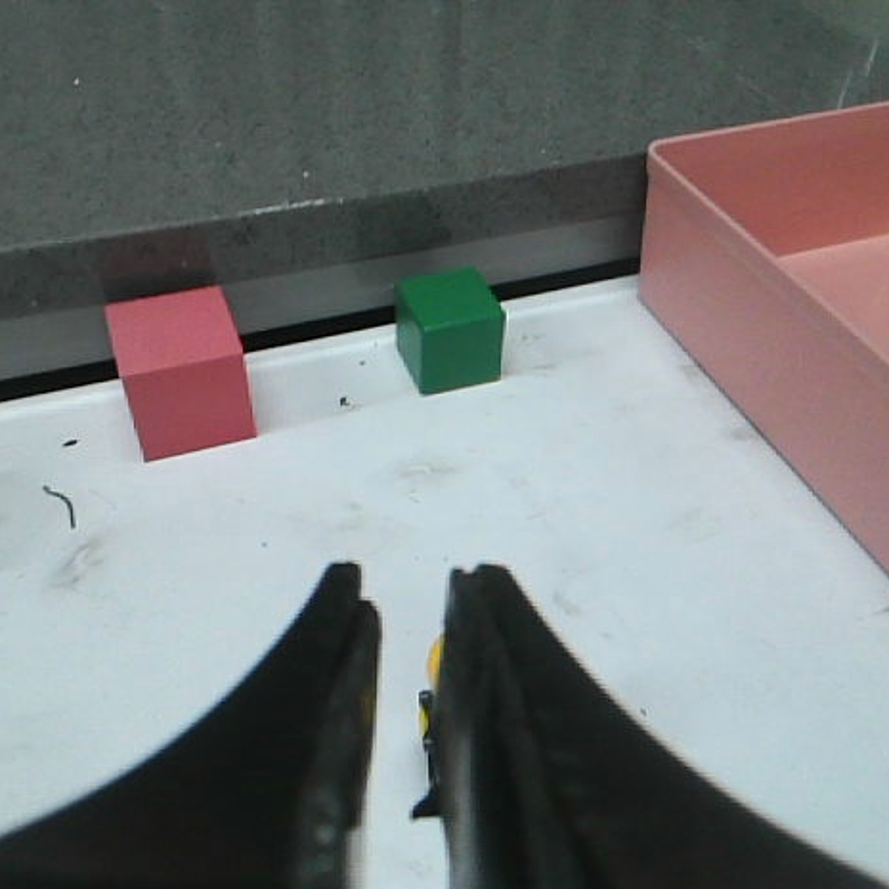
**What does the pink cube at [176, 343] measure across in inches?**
2.2 inches

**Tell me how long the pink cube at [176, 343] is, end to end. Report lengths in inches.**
3.2 inches

